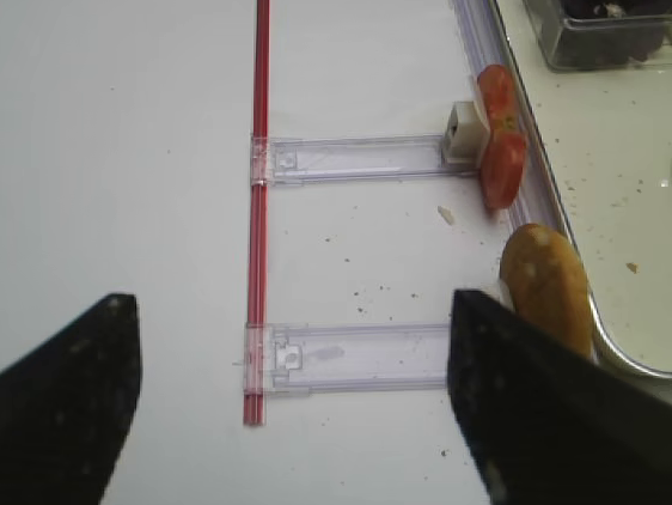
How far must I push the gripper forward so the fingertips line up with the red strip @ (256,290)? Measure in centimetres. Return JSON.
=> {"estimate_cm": 20.8}
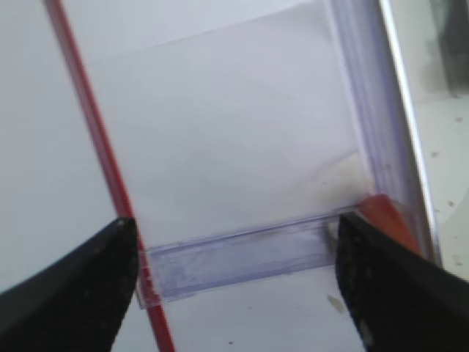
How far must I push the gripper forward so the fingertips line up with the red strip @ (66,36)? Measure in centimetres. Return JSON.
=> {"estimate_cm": 12.9}
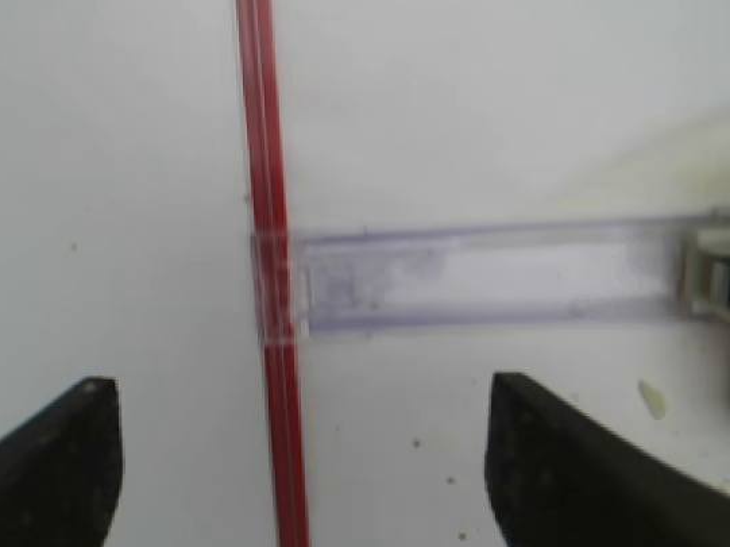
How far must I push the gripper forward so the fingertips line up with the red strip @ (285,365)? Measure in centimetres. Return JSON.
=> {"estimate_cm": 9.6}
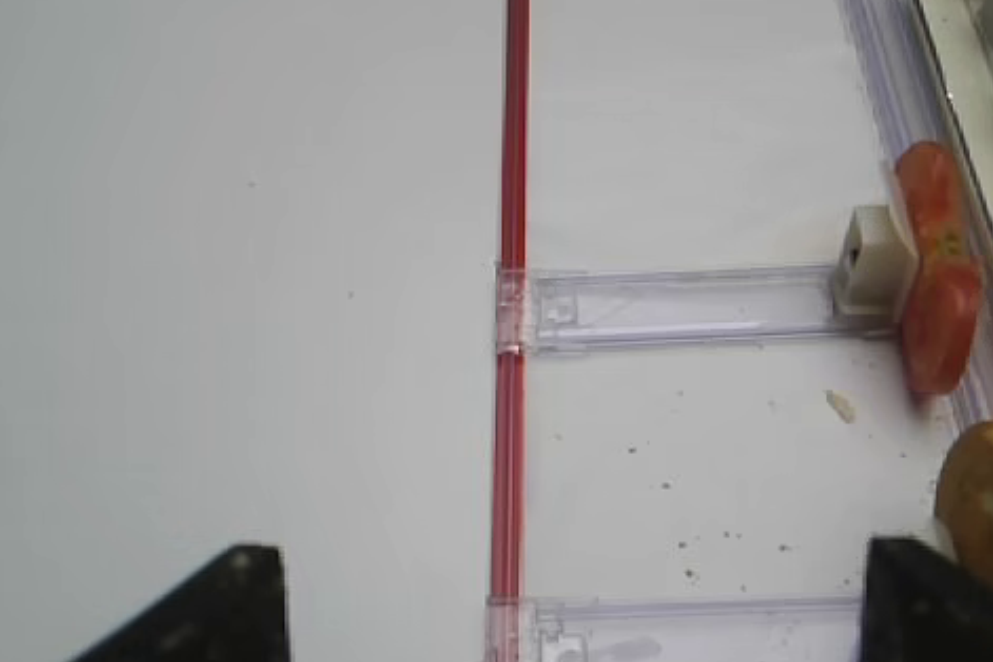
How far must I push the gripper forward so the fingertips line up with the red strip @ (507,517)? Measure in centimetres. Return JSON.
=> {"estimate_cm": 21.4}
